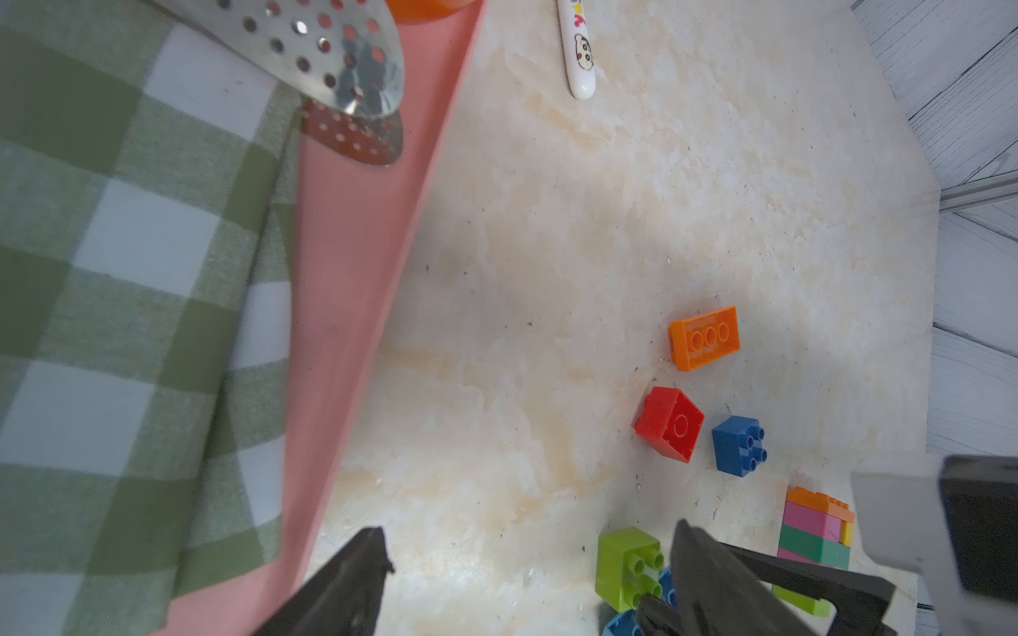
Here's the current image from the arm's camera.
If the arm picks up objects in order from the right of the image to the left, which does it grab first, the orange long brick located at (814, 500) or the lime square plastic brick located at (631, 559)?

the orange long brick

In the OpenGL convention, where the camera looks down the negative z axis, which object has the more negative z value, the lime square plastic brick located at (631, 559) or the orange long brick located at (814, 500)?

the orange long brick

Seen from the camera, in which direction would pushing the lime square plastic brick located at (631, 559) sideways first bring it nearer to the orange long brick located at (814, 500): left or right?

right

